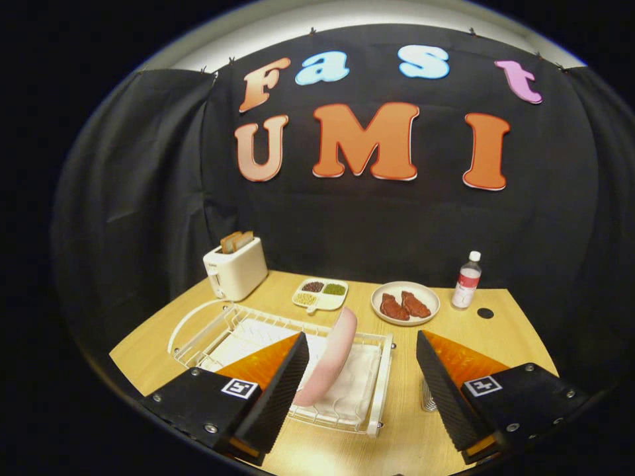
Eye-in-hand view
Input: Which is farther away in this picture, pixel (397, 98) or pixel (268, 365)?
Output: Pixel (397, 98)
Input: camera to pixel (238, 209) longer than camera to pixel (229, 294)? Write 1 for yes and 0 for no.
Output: 1
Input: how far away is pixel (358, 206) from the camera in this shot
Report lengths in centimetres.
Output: 68.6 cm
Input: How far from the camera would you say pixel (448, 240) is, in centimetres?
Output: 59.0 cm
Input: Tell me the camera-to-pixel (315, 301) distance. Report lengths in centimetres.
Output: 57.9 cm
